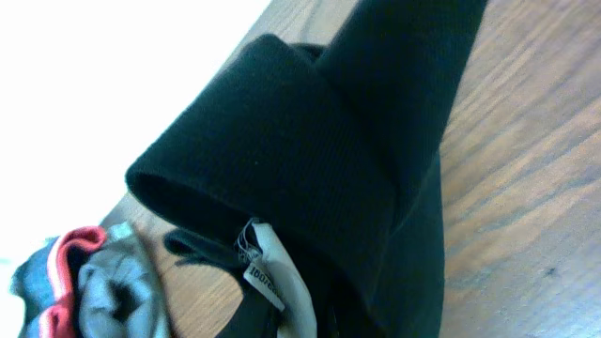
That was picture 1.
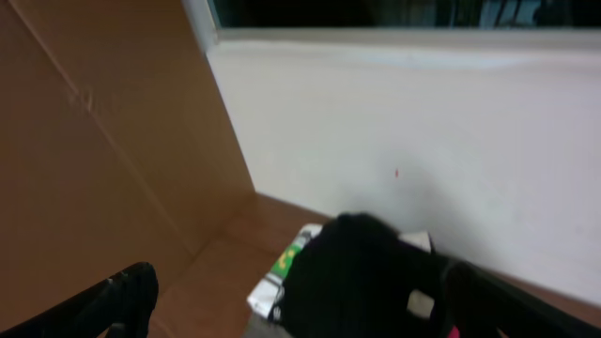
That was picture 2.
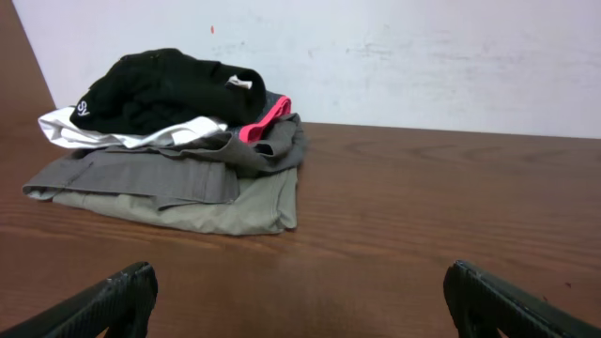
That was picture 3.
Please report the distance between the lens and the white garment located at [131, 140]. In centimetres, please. 35.7
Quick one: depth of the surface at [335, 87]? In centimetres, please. 59.7
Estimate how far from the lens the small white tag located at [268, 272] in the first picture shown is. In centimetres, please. 7.4
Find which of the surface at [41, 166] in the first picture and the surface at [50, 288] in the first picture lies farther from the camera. surface at [41, 166] in the first picture
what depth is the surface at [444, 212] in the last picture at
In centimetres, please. 38.3
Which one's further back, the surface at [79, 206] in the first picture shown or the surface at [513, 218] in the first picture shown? surface at [79, 206] in the first picture shown
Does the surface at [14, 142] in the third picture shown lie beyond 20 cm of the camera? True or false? true
